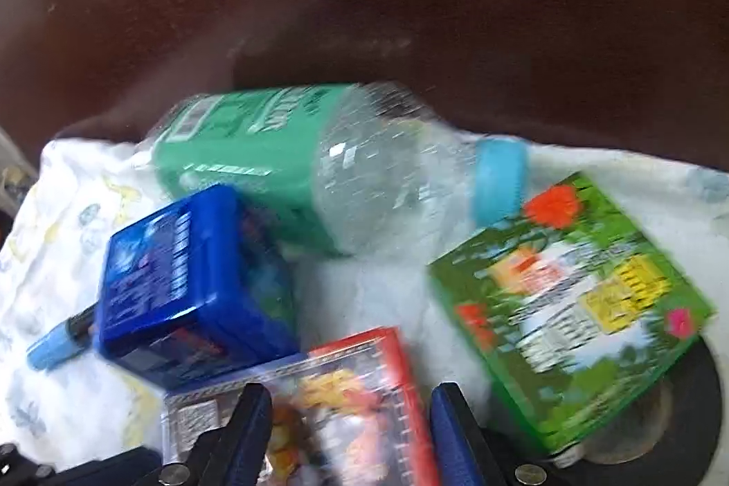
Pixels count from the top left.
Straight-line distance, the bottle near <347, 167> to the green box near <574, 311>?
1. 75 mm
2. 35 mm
1
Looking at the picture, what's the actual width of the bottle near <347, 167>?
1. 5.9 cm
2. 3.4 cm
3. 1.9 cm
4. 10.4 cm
1
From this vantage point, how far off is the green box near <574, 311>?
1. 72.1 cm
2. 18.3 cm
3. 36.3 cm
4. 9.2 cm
4
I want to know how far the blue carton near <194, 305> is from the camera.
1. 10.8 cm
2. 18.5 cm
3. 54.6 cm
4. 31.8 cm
1
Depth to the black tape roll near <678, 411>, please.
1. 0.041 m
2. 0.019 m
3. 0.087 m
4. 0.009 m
3
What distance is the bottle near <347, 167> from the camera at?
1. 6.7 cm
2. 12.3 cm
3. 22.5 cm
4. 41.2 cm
2
